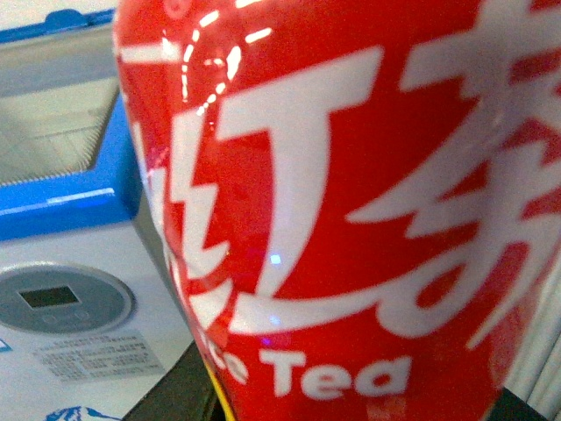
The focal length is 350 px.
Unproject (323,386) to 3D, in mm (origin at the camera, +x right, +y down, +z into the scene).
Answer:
(7, 29, 58)

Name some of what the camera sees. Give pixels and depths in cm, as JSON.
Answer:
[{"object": "drink", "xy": [351, 219], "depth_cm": 4.9}]

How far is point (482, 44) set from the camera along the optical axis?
0.04 meters

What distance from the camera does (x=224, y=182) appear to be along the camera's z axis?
51 millimetres

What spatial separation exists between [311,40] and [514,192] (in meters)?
0.04

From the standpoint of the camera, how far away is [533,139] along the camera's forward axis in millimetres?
53

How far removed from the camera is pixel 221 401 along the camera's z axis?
64 millimetres

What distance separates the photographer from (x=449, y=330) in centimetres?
6.0

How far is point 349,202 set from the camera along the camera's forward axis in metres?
0.05

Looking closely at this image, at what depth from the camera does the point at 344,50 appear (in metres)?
0.04

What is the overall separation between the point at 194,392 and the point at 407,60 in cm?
6.2

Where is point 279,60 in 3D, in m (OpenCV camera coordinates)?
(0.000, -0.020, 0.044)

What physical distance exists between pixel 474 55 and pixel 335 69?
18 mm

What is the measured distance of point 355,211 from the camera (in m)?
0.05
